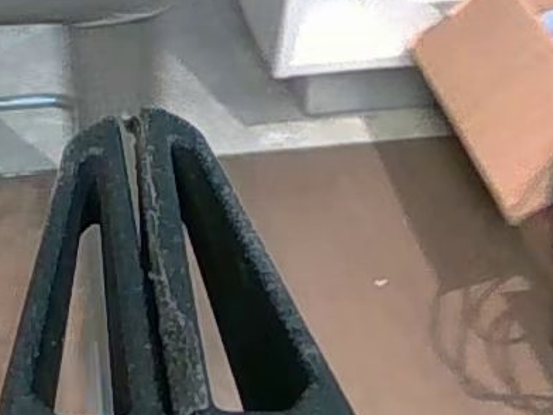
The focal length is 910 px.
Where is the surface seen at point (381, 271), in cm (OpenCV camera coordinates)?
(11.0, 6.9, 105.6)

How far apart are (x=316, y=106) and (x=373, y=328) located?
0.353 m

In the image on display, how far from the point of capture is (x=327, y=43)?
1142 mm

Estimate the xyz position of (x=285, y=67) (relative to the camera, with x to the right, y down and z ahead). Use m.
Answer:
(0.008, -0.168, 1.098)

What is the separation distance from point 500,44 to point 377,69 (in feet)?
0.706

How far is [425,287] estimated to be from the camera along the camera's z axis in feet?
3.438

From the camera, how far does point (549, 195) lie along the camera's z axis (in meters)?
0.905

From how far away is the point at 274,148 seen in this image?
117.5 cm

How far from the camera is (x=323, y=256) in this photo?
1057mm

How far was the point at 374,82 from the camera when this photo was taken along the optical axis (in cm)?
122.9

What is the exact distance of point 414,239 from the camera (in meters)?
1.094

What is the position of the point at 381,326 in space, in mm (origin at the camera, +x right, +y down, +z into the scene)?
(104, 123, 1001)

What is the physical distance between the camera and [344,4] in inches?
47.61

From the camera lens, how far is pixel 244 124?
3.958 ft
